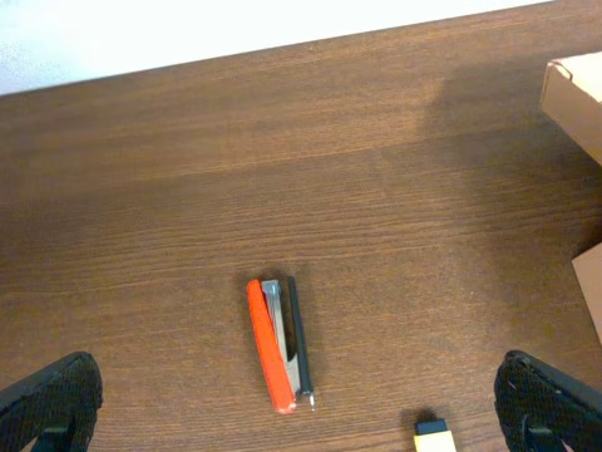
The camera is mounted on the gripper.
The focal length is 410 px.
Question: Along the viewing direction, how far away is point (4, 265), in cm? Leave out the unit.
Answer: 39.4

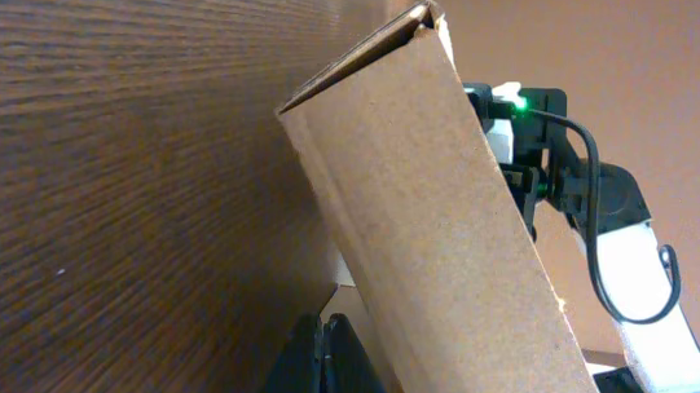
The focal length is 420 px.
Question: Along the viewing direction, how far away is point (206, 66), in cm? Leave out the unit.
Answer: 13.2

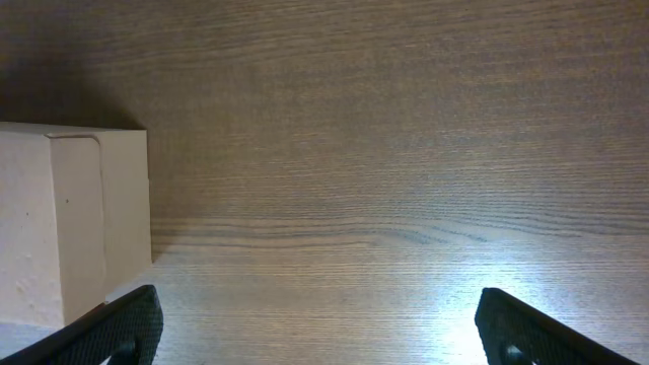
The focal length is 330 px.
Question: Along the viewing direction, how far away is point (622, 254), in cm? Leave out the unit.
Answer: 27.7

